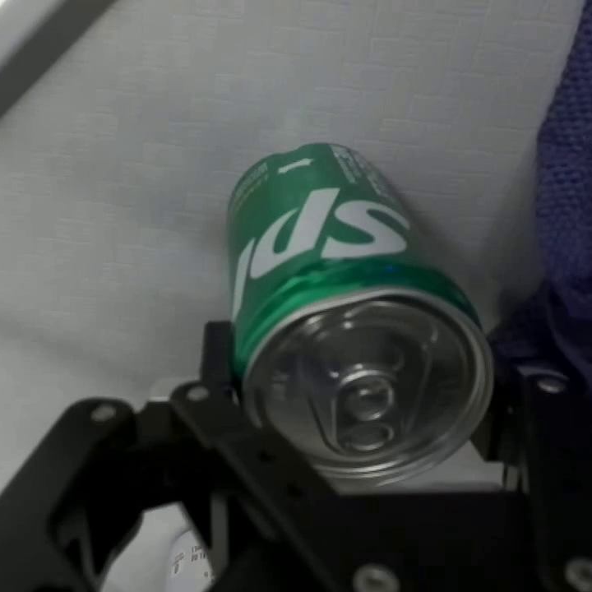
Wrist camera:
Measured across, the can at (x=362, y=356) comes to 2 inches.
